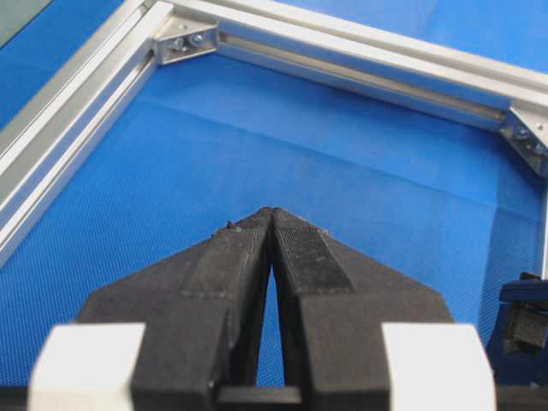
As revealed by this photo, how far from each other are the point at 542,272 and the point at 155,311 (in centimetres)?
23.2

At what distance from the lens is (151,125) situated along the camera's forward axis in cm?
30.5

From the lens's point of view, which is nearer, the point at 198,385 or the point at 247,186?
the point at 198,385

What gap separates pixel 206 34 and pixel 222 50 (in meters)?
0.02

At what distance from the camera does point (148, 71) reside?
0.33 meters

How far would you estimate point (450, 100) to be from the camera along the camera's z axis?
31.2cm

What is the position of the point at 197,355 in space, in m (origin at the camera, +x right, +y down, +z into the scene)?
(-0.008, 0.018, 0.065)

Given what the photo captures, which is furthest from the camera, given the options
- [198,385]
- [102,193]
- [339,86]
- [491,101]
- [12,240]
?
[339,86]

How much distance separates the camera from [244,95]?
0.32m

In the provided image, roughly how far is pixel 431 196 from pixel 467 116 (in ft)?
0.20

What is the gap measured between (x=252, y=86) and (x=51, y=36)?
0.446 ft

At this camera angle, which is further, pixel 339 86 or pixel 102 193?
pixel 339 86

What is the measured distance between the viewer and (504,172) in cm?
29.7

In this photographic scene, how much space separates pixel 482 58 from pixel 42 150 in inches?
9.43

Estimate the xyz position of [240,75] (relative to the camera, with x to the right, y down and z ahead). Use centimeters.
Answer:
(-1.5, -7.8, 33.6)

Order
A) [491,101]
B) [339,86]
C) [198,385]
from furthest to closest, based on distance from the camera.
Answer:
[339,86]
[491,101]
[198,385]

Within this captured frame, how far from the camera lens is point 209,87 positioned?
0.33 meters

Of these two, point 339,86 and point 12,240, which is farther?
point 339,86

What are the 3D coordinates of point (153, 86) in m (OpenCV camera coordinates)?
(-0.066, -0.069, 0.325)

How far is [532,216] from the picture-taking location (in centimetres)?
27.9

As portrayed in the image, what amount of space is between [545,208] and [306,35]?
0.16 m

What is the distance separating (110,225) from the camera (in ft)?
0.86

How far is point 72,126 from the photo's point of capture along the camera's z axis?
0.27 m
